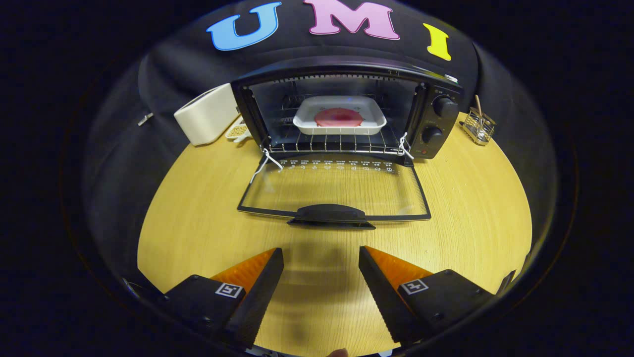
Operator: If I'm looking through this camera, how far away is the spot at <243, 157>?
[a] 21.0 centimeters
[b] 32.7 centimeters
Robot: [b]
Operator: Is the gap between the camera and the spot at <383, 234> smaller than 10 centimeters?
[a] No
[b] Yes
Robot: [a]
Operator: How far is the spot at <331, 149> from me, looking through this camera?
[a] 25.8 centimeters
[b] 45.5 centimeters
Robot: [a]
Operator: What's the depth to the spot at <227, 260>?
[a] 10.0 centimeters
[b] 4.9 centimeters
[c] 20.2 centimeters
Robot: [c]
Operator: Give me the depth of the spot at <340, 178>.
[a] 26.4 centimeters
[b] 62.2 centimeters
[c] 40.5 centimeters
[d] 17.2 centimeters
Robot: [a]
Operator: Can you measure the spot at <395, 121> to the spot at <426, 140>?
[a] 8.7 centimeters
[b] 14.4 centimeters
Robot: [a]
Operator: Which is nearer in depth, the spot at <395, 121> or the spot at <426, 140>?
[a] the spot at <395, 121>
[b] the spot at <426, 140>
Robot: [b]
